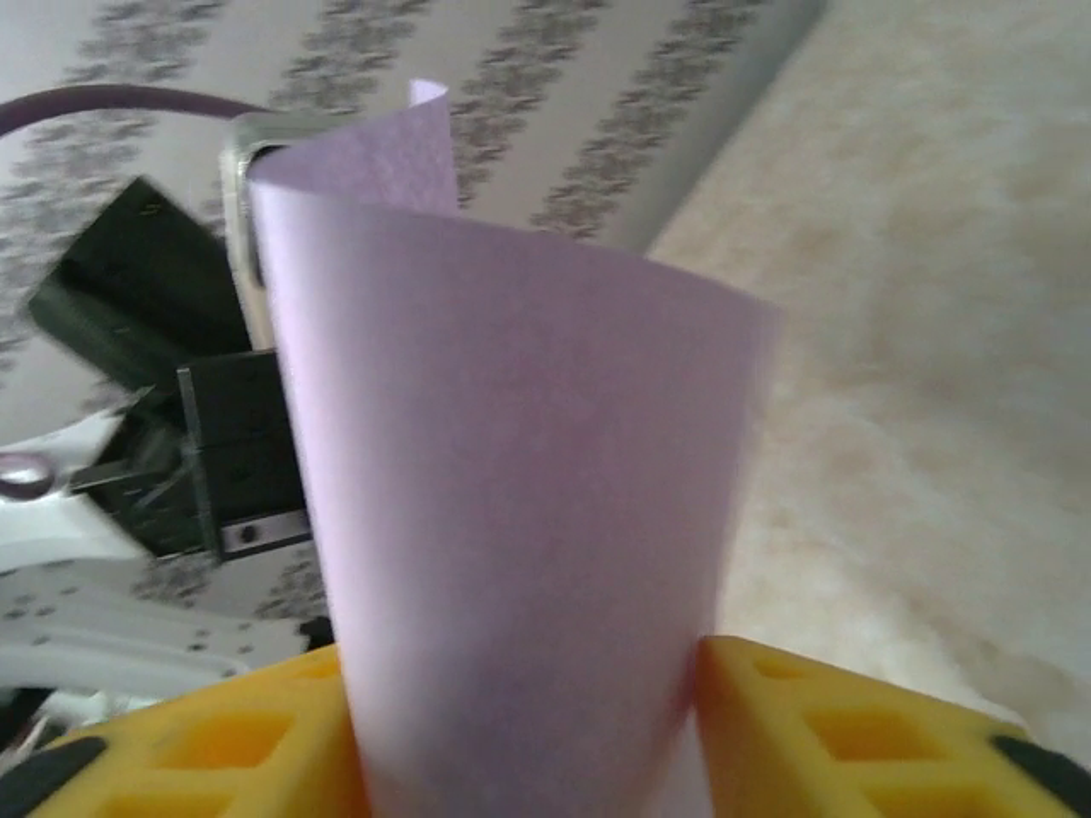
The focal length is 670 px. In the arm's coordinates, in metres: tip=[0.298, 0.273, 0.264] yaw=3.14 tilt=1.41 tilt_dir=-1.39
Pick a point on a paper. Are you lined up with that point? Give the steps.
Paper: pixel (512, 512)
Going straight down, the gripper lands: below the picture
Offset right in the picture ≈ 0.024 m
Offset up in the picture ≈ -0.003 m
Picture right, in the arm's axes = (cos(yaw), sin(yaw)) = (cos(3.14), sin(3.14)) = (-1.000, 0.002)
Picture up, in the arm's axes = (-sin(yaw), cos(yaw)) = (-0.002, -1.000)
Move = offset right × picture right + offset up × picture up = 0.024 × (-1.000, 0.002) + (-0.003) × (-0.002, -1.000) = (-0.024, 0.003) m
Goal = tip + move = (0.298, 0.273) + (-0.024, 0.003) = (0.274, 0.276) m
Length of the move = √((-0.024)² + 0.003²) = 0.024 m
Lined up (within 0.02 m)? 0.024 ≥ 0.02, so no
